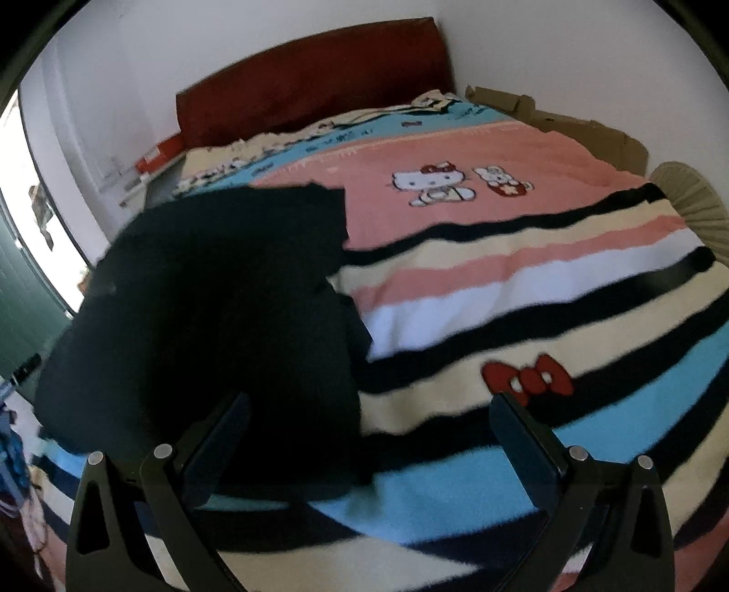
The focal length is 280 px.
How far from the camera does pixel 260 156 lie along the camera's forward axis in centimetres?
97.6

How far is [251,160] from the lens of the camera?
0.983 m

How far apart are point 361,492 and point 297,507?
40mm

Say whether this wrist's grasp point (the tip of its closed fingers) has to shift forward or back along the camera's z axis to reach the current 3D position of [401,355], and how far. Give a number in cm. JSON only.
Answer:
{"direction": "forward", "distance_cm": 12.4}

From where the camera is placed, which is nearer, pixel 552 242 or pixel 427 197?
pixel 552 242

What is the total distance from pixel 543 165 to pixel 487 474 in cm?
59.9

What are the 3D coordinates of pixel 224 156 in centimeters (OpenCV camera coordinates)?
(-72.0, -76.4, 110.9)

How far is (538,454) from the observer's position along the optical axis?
65mm

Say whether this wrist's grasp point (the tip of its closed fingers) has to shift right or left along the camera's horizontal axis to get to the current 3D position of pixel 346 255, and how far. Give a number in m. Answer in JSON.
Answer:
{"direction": "left", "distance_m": 0.032}

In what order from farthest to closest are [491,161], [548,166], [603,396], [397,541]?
1. [491,161]
2. [548,166]
3. [603,396]
4. [397,541]

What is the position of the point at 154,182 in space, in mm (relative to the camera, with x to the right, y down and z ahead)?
(-1106, -655, 1016)

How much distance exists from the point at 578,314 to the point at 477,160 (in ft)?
1.510

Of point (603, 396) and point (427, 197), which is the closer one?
point (603, 396)

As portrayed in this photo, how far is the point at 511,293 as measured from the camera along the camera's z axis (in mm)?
260

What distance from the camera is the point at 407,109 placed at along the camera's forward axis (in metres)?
0.961

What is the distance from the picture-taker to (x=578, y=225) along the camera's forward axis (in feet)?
1.008

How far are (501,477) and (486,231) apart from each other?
31.4 centimetres

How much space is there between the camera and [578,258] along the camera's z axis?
266mm

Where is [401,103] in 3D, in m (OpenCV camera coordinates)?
(0.158, -1.040, 1.130)

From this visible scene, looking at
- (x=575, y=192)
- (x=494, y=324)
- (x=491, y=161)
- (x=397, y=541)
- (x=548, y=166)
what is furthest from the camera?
(x=491, y=161)

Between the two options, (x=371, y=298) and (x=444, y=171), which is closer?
(x=371, y=298)

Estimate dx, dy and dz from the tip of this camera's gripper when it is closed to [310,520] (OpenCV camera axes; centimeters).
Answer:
(-3.6, 8.6, -0.2)

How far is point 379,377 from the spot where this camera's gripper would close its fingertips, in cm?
11.5

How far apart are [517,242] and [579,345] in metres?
0.167

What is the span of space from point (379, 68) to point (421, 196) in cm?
113.1

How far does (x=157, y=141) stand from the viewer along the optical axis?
1.130 m

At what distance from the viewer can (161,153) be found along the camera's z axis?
0.996 m
